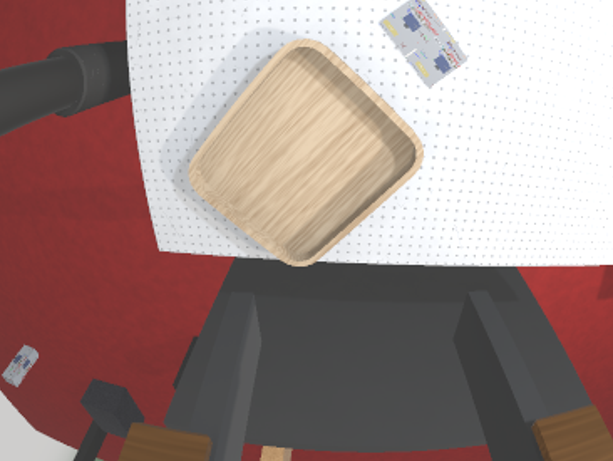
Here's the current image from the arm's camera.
Between the card at column 424, row 41 and pixel column 513, row 310, the one lying at greater depth is pixel column 513, row 310.
In this image, the depth of pixel column 81, row 128 is roughly 132 centimetres.
A straight line from the card at column 424, row 41 to pixel column 305, row 148 would be 17 centimetres long.
Ranking pixel column 504, row 312 and the tray at column 305, row 155 by depth, the farther comes out as pixel column 504, row 312.
The camera is separated from pixel column 305, row 148 by 38 centimetres.
The depth of pixel column 17, row 134 is 136 centimetres.
As far as I can tell, pixel column 451, row 7 is 28 centimetres from the camera.
